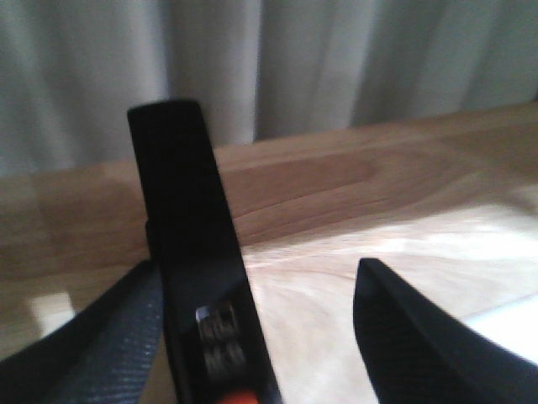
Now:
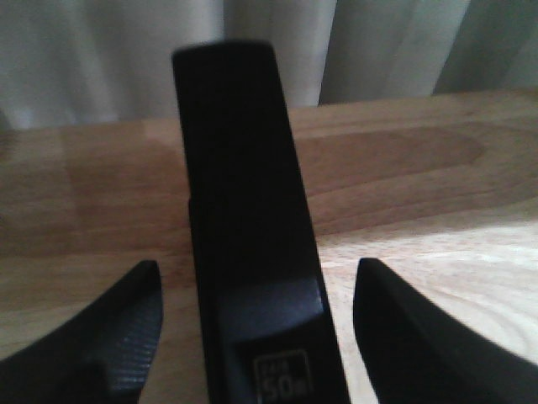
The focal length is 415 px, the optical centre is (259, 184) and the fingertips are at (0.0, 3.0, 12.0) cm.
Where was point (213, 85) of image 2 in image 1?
[160, 134]
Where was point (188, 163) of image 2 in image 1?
[145, 194]
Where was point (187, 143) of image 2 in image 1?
[143, 179]
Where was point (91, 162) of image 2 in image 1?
[59, 201]
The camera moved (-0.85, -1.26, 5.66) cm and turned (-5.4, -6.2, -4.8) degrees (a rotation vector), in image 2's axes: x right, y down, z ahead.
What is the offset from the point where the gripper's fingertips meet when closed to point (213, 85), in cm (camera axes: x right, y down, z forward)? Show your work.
In image 1: (160, 134)
Lens distortion: small
Without the rotation = (160, 134) rotated by (5.4, 6.2, 4.8) degrees = (211, 89)
Parallax in y = 89 - 85 = 4 px, too small to triangulate
Depth by eye: about 13.6 cm
Right of the camera = (x - centre x) * depth / focal length = (213 - 259) * 13.6 / 415 = -1.5 cm
Down from the camera = (y - centre y) * depth / focal length = (85 - 184) * 13.6 / 415 = -3.2 cm
Offset = (right, down, depth) - fingertips = (-1.5, -3.2, 13.6) - (0.0, 3.0, 12.0) = (-1.5, -6.2, 1.6) cm
Would closing now pinch that exact spot? no
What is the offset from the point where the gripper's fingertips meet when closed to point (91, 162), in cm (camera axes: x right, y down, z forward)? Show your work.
In image 1: (59, 201)
Lens distortion: small, but the parallax is too slight for a reliable depth
Depth by eye: about 22.1 cm
Right of the camera = (x - centre x) * depth / focal length = (91 - 259) * 22.1 / 415 = -8.9 cm
Down from the camera = (y - centre y) * depth / focal length = (162 - 184) * 22.1 / 415 = -1.2 cm
Offset = (right, down, depth) - fingertips = (-8.9, -1.2, 22.1) - (0.0, 3.0, 12.0) = (-8.9, -4.2, 10.1) cm
Would closing now pinch that exact spot? no
